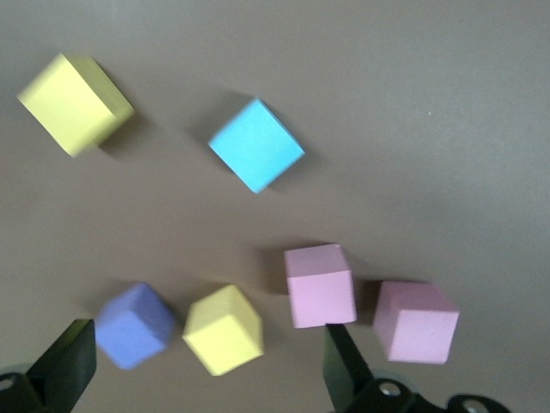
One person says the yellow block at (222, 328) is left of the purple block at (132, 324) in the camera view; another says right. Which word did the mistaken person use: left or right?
left
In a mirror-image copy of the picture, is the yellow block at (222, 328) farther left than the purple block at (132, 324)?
yes
